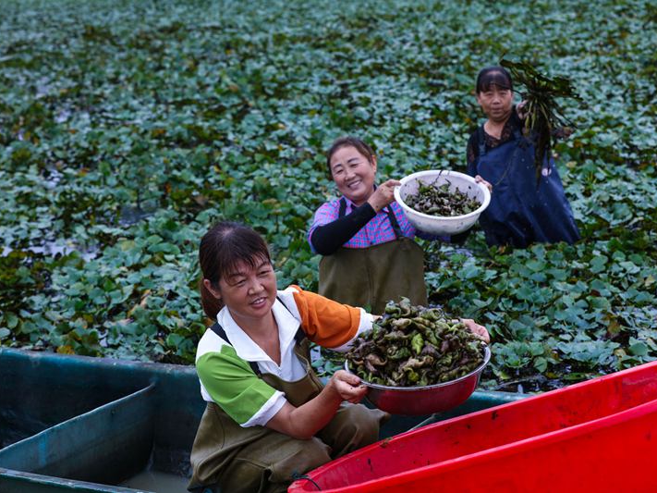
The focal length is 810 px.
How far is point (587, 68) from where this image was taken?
8816 mm

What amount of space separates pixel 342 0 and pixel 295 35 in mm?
2921

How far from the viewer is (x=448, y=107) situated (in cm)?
781

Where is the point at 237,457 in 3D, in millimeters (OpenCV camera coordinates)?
(-297, 692, 2651)

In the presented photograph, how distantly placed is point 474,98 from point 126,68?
5.09 metres

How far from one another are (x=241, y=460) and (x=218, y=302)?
1.74 feet

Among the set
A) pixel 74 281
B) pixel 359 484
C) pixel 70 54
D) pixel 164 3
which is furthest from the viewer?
pixel 164 3

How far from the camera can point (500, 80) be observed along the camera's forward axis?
14.6 ft

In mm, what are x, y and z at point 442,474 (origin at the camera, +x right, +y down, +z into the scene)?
(327, 657, 2316)

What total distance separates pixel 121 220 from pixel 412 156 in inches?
92.3

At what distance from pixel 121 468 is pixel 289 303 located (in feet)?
3.83

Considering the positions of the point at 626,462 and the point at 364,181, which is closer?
the point at 626,462

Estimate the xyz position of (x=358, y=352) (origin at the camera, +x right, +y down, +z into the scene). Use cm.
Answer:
(10, 35, 262)

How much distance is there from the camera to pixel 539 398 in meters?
2.75

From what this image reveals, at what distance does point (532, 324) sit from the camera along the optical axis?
4.12 metres

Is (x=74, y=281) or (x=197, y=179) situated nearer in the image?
(x=74, y=281)

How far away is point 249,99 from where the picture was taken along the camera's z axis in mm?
8882

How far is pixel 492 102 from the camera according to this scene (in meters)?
4.54

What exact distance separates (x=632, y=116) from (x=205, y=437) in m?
5.74

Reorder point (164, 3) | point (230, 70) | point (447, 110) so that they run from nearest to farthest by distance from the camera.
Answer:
point (447, 110) < point (230, 70) < point (164, 3)

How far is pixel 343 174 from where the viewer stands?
3.49 m

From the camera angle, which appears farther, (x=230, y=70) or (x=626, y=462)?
(x=230, y=70)

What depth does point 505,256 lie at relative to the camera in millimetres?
4703
